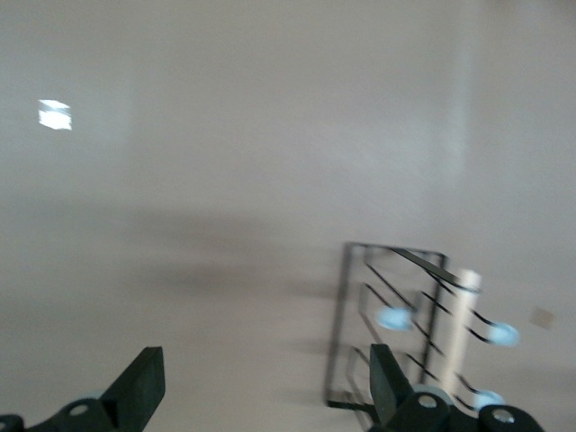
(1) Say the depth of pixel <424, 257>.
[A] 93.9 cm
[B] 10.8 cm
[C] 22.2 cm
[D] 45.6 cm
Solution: D
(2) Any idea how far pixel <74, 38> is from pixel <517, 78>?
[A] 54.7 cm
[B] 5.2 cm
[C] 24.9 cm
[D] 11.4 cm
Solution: A
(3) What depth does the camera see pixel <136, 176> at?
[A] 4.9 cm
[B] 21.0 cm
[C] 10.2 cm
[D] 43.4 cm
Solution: D
